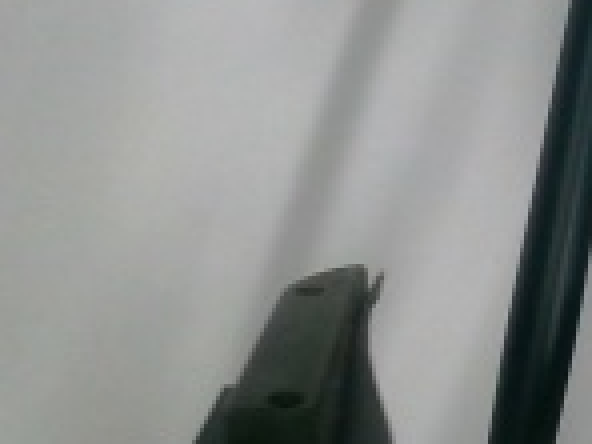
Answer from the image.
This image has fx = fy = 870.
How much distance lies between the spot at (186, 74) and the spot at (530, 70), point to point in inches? 2.6 inches
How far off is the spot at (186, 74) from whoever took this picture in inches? 6.8 inches
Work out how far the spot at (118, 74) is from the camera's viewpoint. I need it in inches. 6.8 inches
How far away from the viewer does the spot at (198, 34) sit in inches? 6.7 inches
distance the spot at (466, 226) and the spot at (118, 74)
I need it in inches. 2.9 inches
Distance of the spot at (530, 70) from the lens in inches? 6.7 inches
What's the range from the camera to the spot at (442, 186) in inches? 6.9 inches
